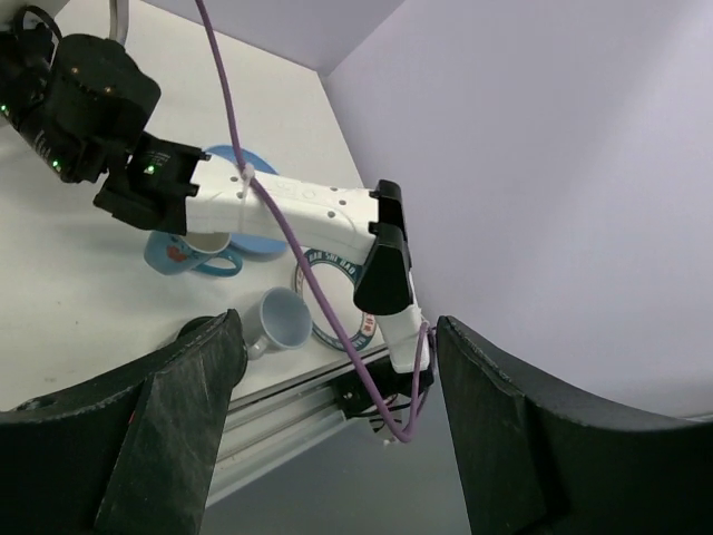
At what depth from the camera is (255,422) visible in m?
0.589

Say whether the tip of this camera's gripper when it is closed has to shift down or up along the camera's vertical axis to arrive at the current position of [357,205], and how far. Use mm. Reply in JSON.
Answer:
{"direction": "up", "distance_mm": 81}

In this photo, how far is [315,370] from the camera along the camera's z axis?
0.705m

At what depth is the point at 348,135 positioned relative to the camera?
3.690 feet

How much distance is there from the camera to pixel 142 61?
2.310 ft

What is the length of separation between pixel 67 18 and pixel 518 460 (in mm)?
826

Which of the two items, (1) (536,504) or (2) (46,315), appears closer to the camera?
(1) (536,504)

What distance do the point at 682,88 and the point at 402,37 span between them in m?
0.576

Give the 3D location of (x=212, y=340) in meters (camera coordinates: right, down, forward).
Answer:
(-0.040, 0.019, 0.121)

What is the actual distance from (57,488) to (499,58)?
1001 millimetres

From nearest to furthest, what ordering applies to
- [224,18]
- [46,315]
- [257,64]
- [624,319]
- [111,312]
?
[46,315] < [111,312] < [624,319] < [224,18] < [257,64]

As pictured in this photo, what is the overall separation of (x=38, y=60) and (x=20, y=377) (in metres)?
0.295

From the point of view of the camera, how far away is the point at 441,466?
0.833m

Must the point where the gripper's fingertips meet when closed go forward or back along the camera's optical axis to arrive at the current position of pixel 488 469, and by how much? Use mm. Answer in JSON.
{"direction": "back", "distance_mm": 57}

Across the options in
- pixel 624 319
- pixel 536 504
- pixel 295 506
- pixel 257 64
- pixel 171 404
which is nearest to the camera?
pixel 536 504

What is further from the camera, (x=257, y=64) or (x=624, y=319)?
(x=257, y=64)

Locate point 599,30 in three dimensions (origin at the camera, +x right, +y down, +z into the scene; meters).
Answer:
(0.439, -0.430, 0.773)

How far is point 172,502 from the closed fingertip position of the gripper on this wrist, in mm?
72

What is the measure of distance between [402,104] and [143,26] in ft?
1.818

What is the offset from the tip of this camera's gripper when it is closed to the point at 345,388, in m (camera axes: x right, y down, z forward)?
(-0.009, 0.175, 0.562)

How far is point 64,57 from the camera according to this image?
0.301 m

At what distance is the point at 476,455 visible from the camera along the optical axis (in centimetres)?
10.2

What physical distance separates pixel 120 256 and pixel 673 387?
90.1cm

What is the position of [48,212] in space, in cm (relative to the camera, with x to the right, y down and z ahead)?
(-35.9, -6.8, 50.5)

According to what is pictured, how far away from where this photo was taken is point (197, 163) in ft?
1.328

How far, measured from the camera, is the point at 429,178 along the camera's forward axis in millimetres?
998

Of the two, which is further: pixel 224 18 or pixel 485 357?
pixel 224 18
